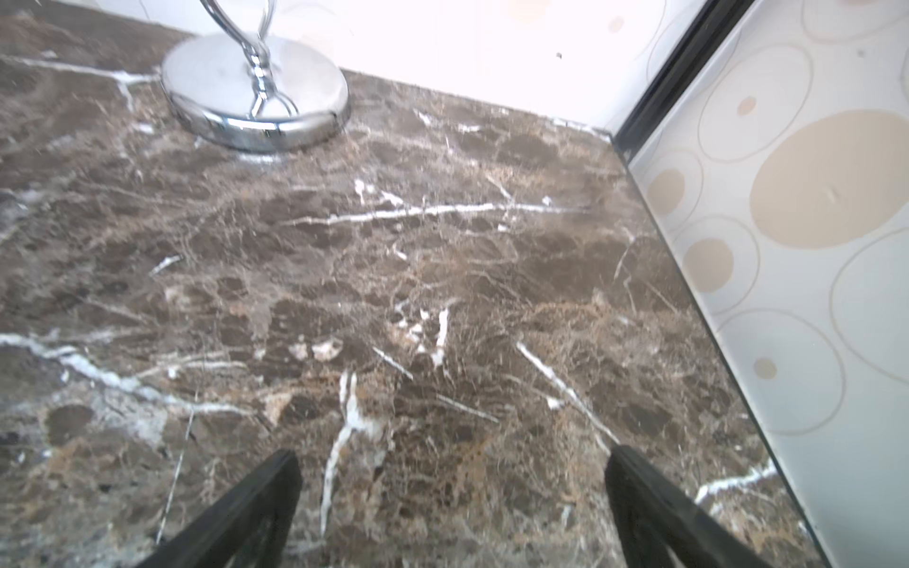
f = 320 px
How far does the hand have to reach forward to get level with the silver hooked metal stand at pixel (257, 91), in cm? 24.1 centimetres
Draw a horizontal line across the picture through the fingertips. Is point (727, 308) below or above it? above
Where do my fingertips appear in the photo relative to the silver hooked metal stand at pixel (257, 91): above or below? below
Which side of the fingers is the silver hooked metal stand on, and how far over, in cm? left 16.7 centimetres
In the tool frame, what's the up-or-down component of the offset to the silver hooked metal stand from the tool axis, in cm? up 10.2 centimetres
